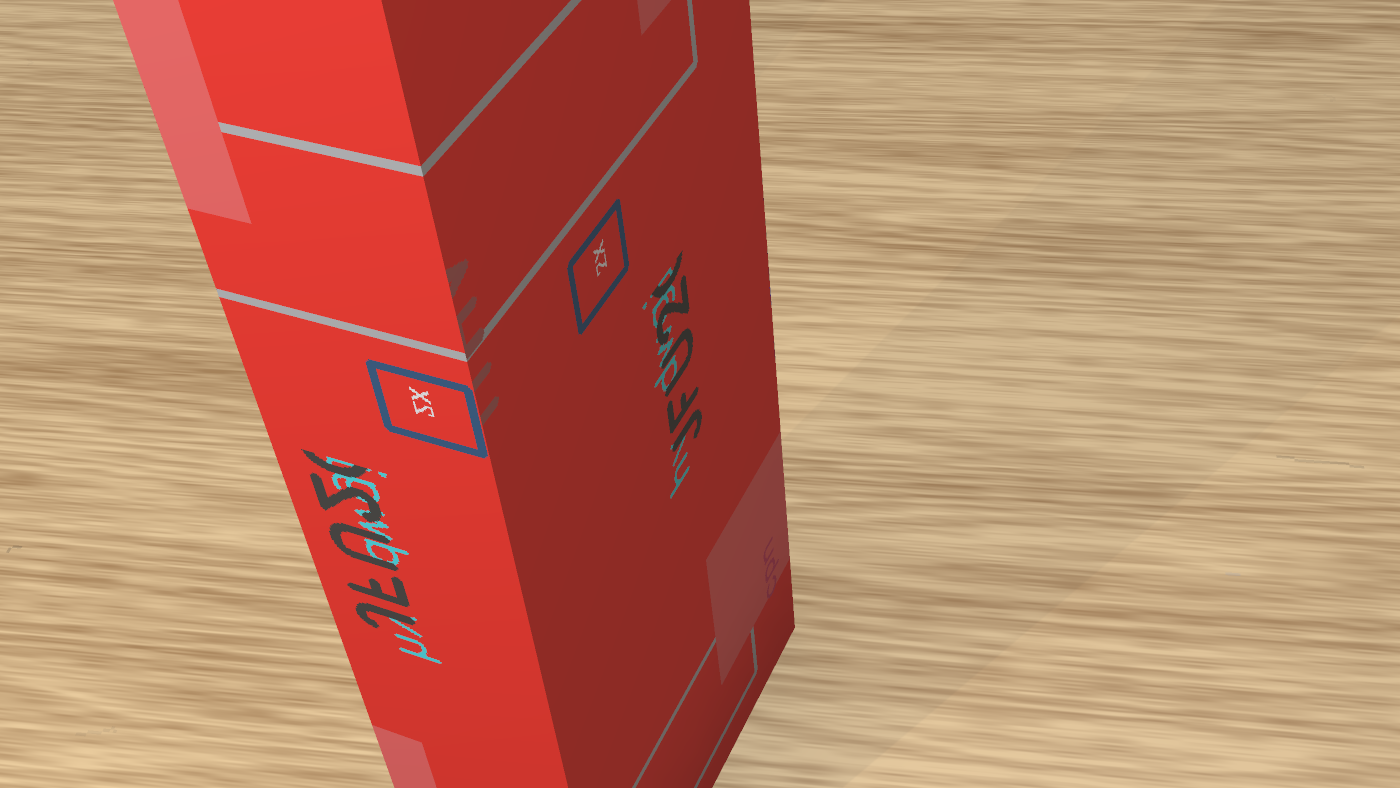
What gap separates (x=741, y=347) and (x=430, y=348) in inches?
3.64

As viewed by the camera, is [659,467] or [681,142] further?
[659,467]

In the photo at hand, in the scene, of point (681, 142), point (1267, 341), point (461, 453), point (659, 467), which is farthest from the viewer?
point (1267, 341)

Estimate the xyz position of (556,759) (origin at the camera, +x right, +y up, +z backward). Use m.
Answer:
(-0.021, -0.055, -0.262)

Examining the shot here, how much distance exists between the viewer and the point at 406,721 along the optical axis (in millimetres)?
274

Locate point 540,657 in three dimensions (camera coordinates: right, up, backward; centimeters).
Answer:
(-2.2, -3.7, -24.5)

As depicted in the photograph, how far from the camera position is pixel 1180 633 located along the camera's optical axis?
0.35 m

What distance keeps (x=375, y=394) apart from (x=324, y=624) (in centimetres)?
16.6

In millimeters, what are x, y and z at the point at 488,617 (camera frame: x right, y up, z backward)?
(-29, -31, -243)

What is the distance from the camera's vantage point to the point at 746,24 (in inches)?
10.24

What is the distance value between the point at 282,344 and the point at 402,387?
17mm

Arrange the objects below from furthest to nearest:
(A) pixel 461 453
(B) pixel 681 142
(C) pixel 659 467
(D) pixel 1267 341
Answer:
(D) pixel 1267 341
(C) pixel 659 467
(B) pixel 681 142
(A) pixel 461 453

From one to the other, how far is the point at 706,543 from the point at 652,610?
2.1cm

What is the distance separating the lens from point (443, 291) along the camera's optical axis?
19.9 centimetres

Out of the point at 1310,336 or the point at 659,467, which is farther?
the point at 1310,336

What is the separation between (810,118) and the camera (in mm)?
491

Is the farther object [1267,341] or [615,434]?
[1267,341]

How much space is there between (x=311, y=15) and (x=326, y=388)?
0.192ft

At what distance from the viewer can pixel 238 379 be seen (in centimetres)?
43.1

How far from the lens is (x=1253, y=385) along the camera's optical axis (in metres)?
0.40

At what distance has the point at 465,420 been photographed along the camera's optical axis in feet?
0.70

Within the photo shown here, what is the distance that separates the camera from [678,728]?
12.10 inches

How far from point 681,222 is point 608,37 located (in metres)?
0.04
